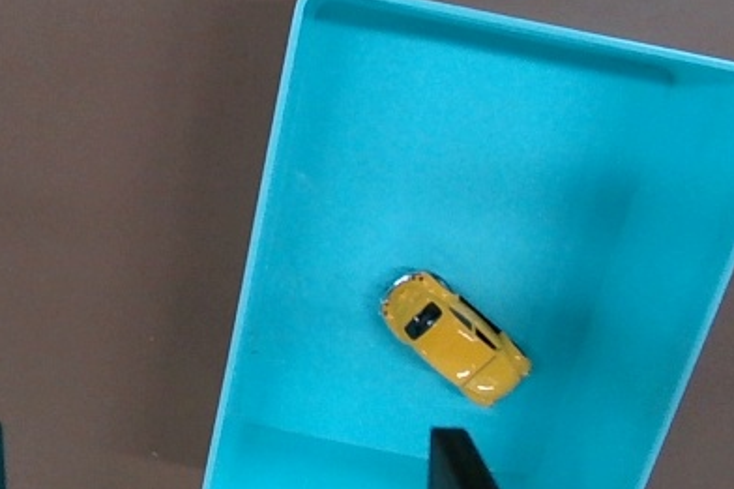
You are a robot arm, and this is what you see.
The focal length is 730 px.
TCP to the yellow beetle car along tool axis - 0.285 meters
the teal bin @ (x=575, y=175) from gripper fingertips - 0.363 meters
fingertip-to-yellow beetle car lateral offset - Right by 0.113 meters
